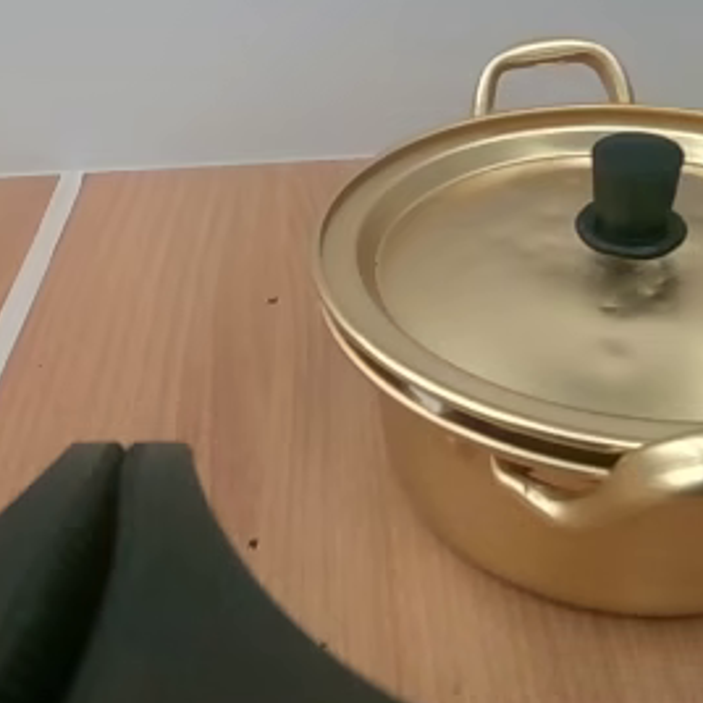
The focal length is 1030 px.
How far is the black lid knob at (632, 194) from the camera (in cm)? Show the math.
Physical size ~ 3.3 cm
Edge pixels: (632, 132), (632, 258)
Size in the image = 258 - 132 = 126 px
Distance = focal length * physical size / size in the image = 1030 * 3.3 / 126 = 27.0 cm
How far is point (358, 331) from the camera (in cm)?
25.6
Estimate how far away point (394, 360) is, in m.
0.24
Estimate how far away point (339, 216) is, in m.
0.31
